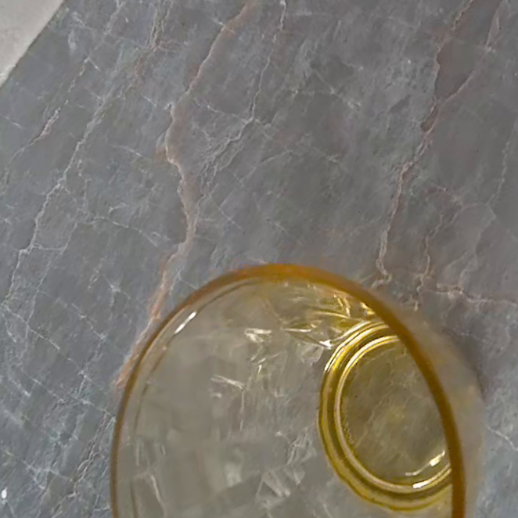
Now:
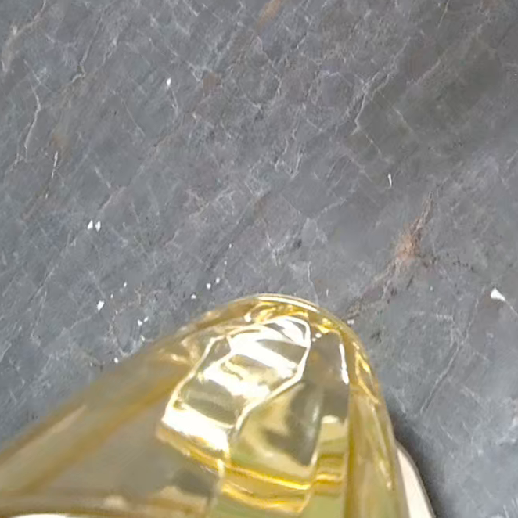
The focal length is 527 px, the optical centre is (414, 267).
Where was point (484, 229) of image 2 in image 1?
out of view
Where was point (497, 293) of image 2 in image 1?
out of view
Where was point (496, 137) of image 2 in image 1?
out of view
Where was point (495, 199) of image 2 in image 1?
out of view
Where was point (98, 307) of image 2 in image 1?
out of view
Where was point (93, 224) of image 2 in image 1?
out of view
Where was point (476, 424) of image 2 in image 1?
out of view
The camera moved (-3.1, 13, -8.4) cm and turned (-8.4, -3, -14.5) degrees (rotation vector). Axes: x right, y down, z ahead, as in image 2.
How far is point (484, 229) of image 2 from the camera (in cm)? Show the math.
Same point in image 1: out of view, so can't triangulate
Depth ≈ 27.9 cm
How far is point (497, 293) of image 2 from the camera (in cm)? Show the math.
Same point in image 1: out of view, so can't triangulate
Depth ≈ 27.6 cm
